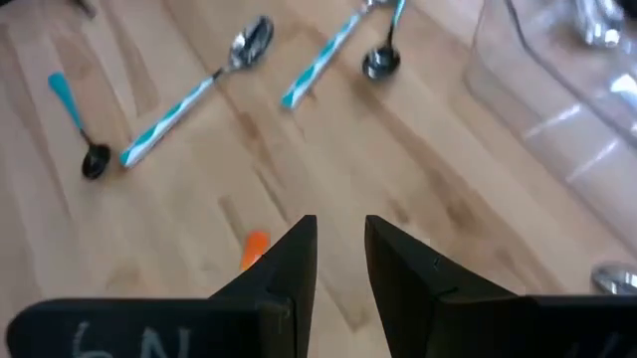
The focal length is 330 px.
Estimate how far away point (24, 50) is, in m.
0.394
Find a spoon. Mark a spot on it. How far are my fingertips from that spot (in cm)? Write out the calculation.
Where the fingertips would meet: at (348, 231), depth ≈ 10.9 cm
Spoon: at (251, 43), depth ≈ 32.4 cm
Forward = object depth - fingertip depth = 32.4 - 10.9 = 21.5 cm
Right of the fingertips ≈ -7.6 cm
Down from the fingertips ≈ -15.2 cm
Straight-line distance = sqrt(forward^2 + right^2 + down^2) = sqrt(21.5^2 + (-7.6)^2 + (-15.2)^2) = 27.4 cm
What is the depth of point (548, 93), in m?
0.280
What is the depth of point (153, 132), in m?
0.314
